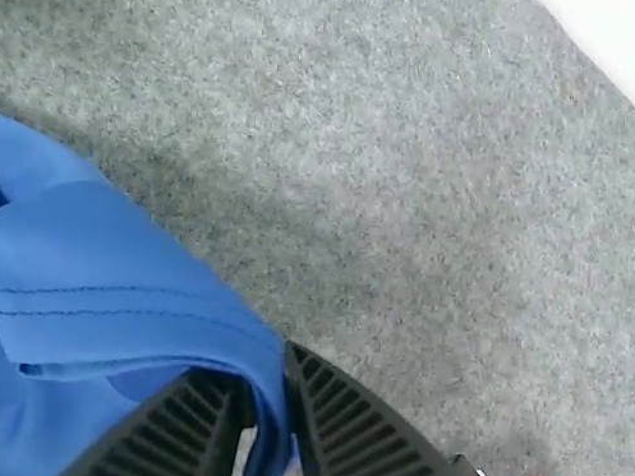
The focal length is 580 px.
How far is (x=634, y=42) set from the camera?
34.0 centimetres

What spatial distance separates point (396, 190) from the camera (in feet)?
1.026

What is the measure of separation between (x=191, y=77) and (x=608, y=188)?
0.864 ft

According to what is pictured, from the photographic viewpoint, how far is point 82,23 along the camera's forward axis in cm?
25.6

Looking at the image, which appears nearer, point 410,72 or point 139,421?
point 139,421

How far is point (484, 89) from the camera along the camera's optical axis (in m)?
0.336

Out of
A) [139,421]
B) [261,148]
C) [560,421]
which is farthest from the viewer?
[560,421]

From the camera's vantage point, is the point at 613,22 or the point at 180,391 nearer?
the point at 180,391

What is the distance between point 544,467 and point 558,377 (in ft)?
0.176

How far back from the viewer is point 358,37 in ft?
1.007

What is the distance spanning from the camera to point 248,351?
0.389 feet

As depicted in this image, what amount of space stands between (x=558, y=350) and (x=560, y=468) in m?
0.071

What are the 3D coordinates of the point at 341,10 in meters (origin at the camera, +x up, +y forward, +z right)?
(0.117, 0.304, 0.012)

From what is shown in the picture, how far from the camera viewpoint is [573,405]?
354mm

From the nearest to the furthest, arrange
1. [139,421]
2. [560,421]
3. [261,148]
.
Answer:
[139,421] → [261,148] → [560,421]

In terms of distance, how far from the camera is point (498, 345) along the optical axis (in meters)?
0.334

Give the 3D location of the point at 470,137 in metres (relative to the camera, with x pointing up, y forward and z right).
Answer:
(0.057, 0.332, 0.086)

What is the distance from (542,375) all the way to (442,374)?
6.9 cm

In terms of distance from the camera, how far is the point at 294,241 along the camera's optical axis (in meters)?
0.290

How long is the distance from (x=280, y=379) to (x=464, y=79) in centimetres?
25.7

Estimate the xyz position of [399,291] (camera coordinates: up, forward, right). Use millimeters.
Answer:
(-29, 311, 44)

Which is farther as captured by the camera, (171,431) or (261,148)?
(261,148)
